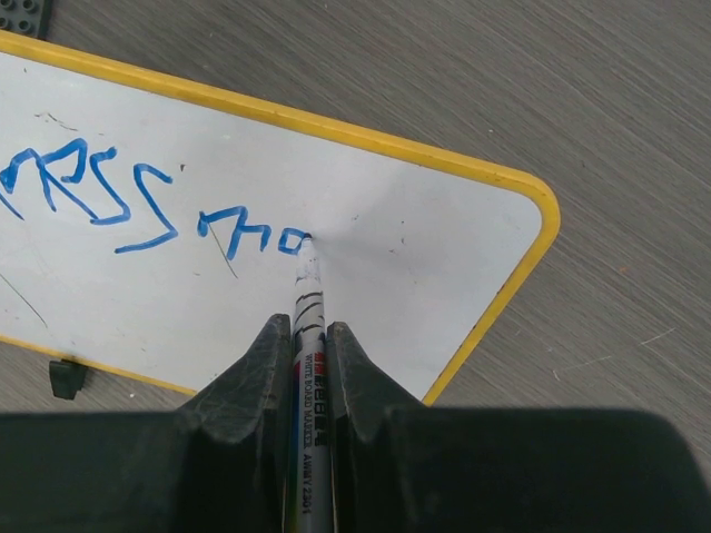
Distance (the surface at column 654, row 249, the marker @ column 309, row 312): 0.33 m.
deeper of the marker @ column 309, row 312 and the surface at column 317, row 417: The marker @ column 309, row 312.
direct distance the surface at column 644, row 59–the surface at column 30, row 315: 0.47 m.
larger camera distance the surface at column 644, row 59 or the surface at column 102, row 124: The surface at column 644, row 59.
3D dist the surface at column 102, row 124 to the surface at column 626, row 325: 0.36 m.
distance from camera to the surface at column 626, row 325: 0.36 m.
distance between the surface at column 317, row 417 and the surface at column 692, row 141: 0.40 m.
